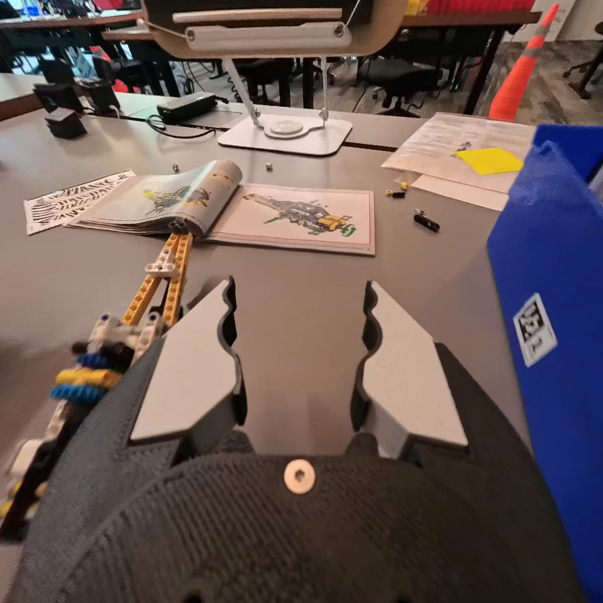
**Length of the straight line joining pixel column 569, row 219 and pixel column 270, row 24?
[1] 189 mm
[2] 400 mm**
2

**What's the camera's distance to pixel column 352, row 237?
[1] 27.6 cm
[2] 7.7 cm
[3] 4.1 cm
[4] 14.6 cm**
1

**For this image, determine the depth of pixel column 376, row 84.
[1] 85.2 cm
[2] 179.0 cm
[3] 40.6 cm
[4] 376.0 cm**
2

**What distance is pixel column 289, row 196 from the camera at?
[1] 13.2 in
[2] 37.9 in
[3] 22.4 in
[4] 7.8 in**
1

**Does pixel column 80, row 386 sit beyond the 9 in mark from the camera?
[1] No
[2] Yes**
1

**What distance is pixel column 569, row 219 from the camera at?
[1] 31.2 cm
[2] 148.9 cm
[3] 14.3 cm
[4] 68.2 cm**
3

